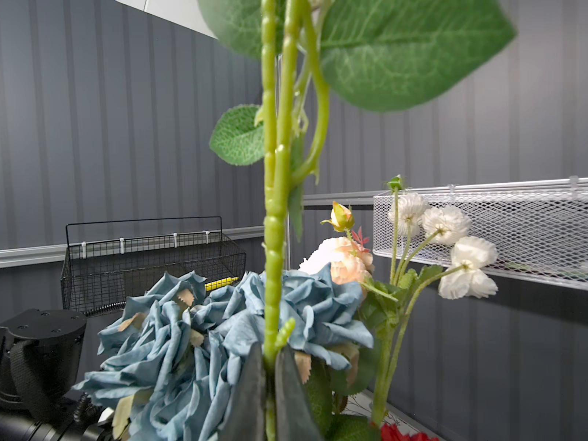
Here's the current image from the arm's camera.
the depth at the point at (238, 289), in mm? The camera is 186 mm from the point at (238, 289).
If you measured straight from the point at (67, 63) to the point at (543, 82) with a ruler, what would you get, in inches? Estimated: 35.0 in.
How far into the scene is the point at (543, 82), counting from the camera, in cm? 40.0 cm or so.
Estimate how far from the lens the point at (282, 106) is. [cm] About 6.7 cm from the camera.
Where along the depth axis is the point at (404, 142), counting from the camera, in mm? It's about 560 mm away.
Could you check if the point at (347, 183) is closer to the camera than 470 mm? No
